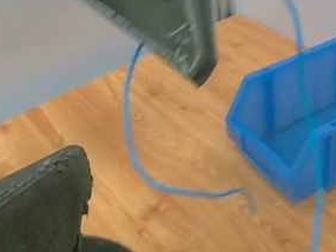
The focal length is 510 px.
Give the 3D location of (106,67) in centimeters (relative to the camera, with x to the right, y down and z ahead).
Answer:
(-10.6, -10.7, 94.7)

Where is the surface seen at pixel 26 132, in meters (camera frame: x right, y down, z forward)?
(-0.212, 0.008, 0.826)

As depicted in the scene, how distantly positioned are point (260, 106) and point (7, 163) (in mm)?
372

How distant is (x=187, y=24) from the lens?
8.55 inches

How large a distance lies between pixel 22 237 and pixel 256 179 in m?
0.584

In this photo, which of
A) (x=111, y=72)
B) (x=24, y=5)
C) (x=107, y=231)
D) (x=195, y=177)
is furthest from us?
(x=111, y=72)

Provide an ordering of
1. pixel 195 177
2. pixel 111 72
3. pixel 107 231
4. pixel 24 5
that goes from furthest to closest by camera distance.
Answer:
pixel 111 72
pixel 24 5
pixel 195 177
pixel 107 231

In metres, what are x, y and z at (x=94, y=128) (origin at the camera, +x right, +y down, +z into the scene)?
(-0.107, 0.003, 0.808)

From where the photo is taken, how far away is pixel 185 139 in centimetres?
75.9

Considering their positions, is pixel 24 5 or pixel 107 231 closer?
pixel 107 231

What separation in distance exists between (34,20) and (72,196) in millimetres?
748

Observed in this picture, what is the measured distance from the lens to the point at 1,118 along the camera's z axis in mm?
889

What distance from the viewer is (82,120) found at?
2.722 feet

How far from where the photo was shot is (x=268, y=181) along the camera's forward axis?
666 mm

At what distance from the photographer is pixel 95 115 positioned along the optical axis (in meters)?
0.832

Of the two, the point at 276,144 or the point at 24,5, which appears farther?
the point at 24,5

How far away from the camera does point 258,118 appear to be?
2.310 ft

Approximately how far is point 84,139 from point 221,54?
0.965ft

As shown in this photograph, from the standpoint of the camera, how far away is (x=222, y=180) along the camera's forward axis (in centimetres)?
68.3

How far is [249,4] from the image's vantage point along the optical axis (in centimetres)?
99.0

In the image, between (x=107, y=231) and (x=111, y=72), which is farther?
(x=111, y=72)

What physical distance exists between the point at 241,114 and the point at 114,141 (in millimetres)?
202
